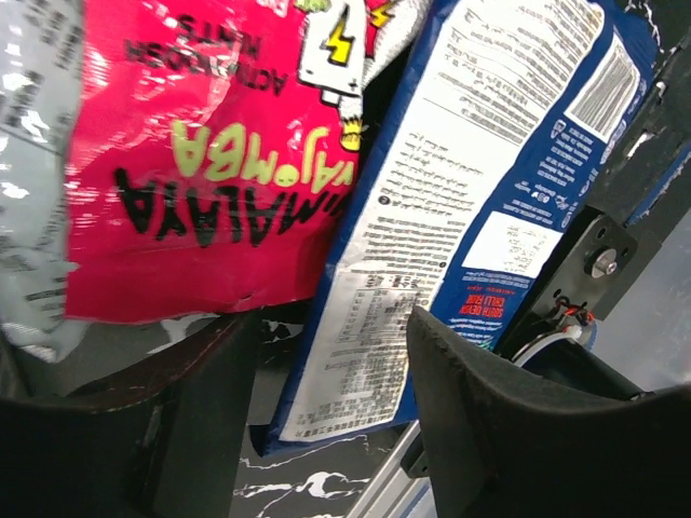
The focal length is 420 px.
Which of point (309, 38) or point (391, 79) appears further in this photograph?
point (391, 79)

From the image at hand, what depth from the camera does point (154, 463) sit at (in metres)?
0.066

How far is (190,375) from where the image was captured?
0.084 m

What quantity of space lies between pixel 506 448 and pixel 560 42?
0.120 meters

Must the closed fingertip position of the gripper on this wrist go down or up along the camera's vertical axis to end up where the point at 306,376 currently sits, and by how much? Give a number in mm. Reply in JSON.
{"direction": "down", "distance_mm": 19}

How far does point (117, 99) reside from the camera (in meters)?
0.081

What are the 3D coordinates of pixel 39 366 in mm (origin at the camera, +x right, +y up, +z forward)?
(-88, -31, 123)

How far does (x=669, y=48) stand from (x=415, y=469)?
26.5cm

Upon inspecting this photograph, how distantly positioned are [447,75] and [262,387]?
132 millimetres

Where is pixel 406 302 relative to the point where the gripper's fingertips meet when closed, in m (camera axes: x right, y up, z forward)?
(0.027, 0.004, 0.004)

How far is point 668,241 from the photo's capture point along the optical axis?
0.955ft

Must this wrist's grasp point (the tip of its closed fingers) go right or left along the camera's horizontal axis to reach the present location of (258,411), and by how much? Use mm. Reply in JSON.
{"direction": "left", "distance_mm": 32}

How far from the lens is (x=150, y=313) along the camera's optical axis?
104mm

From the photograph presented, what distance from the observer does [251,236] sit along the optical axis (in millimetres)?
112

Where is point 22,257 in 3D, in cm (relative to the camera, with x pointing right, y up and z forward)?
(-6.3, 0.1, 8.4)

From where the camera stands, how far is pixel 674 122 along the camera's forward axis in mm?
223

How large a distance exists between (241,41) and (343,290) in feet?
0.244

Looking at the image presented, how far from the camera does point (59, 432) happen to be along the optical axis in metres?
0.047

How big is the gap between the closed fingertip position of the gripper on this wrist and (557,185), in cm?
10.2

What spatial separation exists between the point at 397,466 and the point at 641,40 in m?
0.257

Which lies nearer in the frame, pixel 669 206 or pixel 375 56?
pixel 375 56

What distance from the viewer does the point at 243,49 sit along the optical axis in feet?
0.295

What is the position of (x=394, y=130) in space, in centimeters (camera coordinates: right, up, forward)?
(1.5, 3.5, 11.3)

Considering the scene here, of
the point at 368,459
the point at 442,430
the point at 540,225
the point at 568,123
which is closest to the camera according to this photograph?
the point at 442,430

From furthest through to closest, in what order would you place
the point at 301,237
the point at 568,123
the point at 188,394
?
the point at 568,123
the point at 301,237
the point at 188,394

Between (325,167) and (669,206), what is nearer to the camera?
(325,167)
